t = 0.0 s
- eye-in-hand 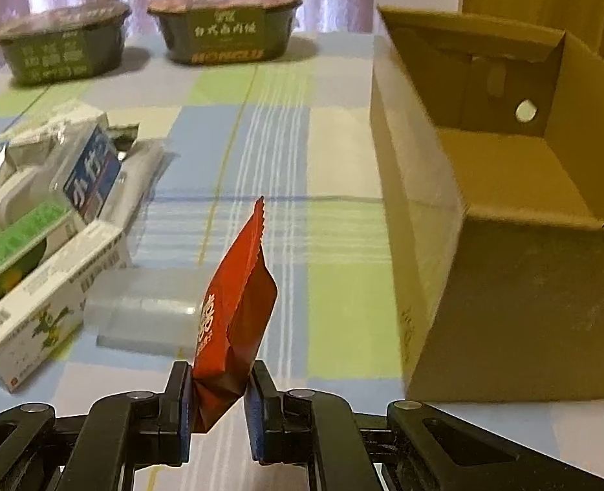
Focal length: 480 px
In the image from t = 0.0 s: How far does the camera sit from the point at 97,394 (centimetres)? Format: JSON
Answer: {"answer_cm": 25.4}
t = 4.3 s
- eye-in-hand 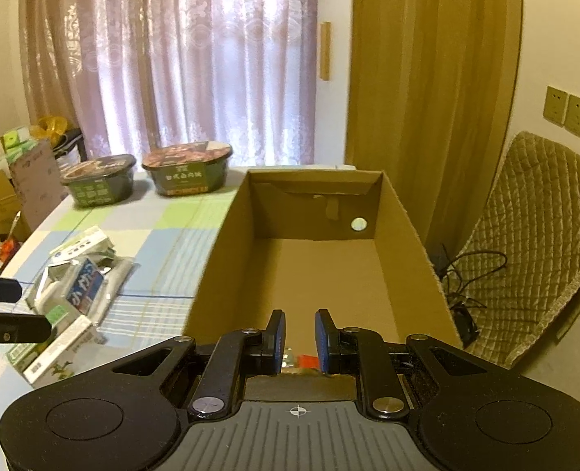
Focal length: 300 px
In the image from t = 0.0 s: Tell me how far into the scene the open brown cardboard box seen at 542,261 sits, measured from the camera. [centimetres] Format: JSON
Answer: {"answer_cm": 18.7}
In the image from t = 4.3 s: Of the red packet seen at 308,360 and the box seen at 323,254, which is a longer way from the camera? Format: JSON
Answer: {"answer": "box"}
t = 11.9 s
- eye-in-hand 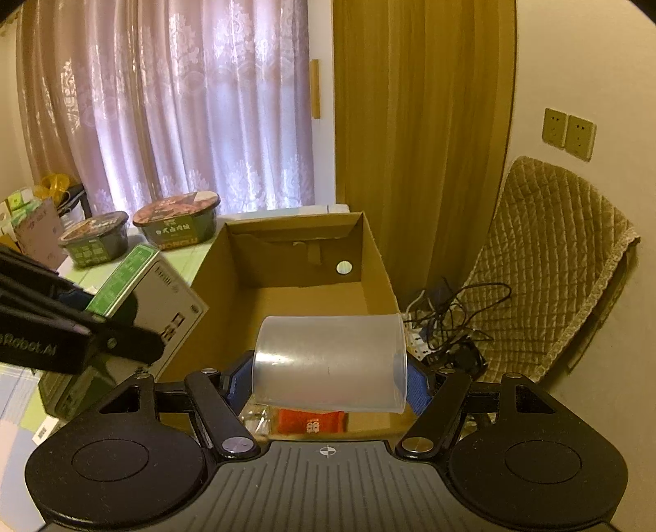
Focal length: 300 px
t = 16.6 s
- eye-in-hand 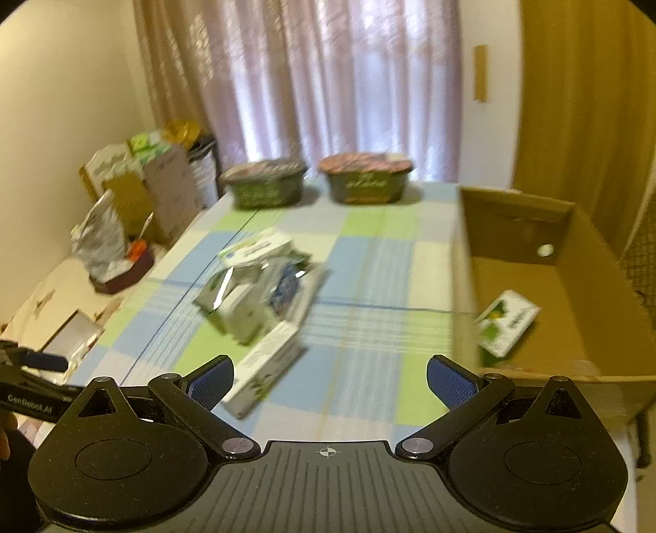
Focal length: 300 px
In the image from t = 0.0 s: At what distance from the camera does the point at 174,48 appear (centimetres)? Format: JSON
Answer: {"answer_cm": 61.2}
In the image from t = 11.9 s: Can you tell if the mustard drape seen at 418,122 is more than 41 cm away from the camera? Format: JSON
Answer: {"answer": true}
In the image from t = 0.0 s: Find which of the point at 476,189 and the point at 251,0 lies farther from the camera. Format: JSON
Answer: {"answer": "point at 251,0"}
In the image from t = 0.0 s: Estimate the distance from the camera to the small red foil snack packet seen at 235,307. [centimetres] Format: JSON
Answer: {"answer_cm": 10.8}
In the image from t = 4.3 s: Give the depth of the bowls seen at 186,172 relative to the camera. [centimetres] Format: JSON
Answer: {"answer_cm": 63.4}
